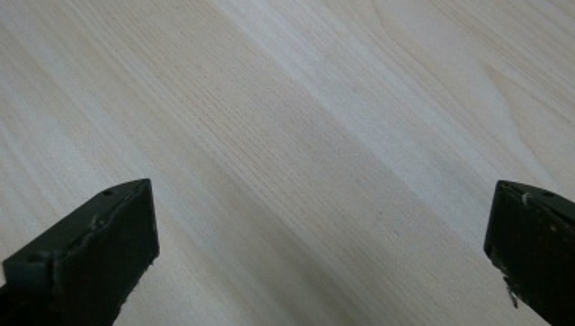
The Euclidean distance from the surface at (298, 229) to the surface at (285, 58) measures 8.0 cm.
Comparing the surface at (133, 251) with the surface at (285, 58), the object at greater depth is the surface at (285, 58).
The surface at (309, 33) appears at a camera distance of 16.6 cm.
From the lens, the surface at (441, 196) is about 14.6 cm away.
